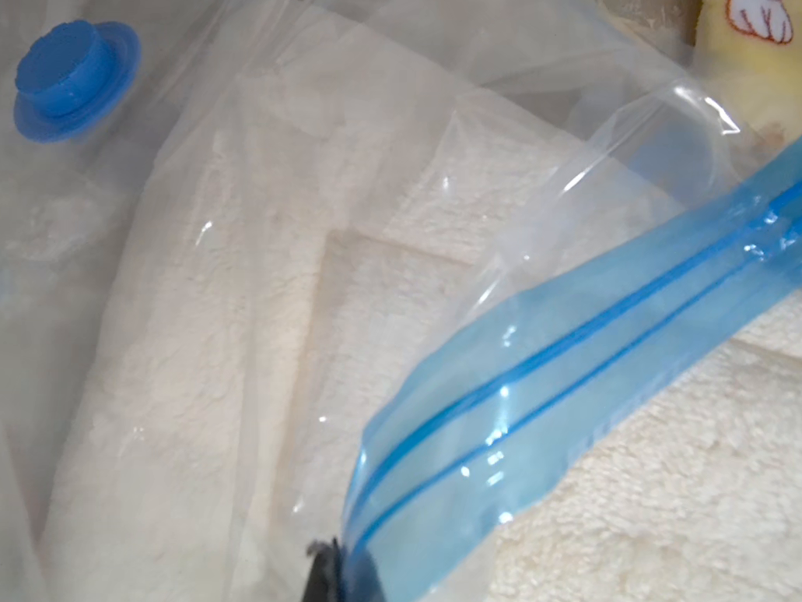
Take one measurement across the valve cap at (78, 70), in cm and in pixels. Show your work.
Physical span ≈ 6.1 cm
Edge pixels: (17, 127), (127, 26)
Span in the image = √((127 − 17)² + (127 − 26)²) = 149 px
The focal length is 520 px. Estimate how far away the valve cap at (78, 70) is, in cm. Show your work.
Depth = focal length × physical span / span in the image = 520 × 6.1 / 149 = 21.3 cm
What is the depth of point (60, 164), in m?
0.227
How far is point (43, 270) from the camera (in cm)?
22.4
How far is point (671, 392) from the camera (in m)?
0.132
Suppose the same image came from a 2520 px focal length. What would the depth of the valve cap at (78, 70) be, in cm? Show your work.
Depth = focal length × physical span / span in the image = 2520 × 6.1 / 149 = 103.2 cm
